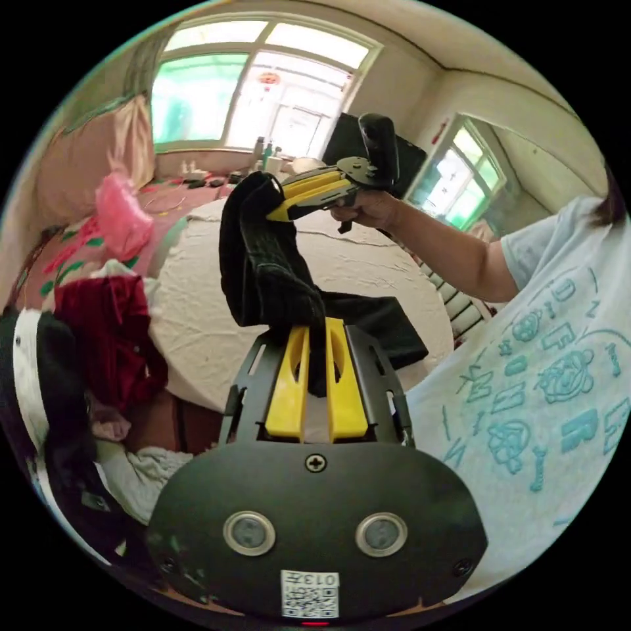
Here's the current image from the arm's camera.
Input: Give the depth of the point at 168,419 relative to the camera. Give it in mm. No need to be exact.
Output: It's about 337 mm away.
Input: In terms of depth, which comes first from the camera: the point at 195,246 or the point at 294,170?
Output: The point at 195,246, I think.
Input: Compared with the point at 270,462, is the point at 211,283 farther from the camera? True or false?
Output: true
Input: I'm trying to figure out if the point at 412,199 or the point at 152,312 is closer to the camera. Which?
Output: The point at 152,312, I think.
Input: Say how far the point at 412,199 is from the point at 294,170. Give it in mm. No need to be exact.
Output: 1376 mm or so.
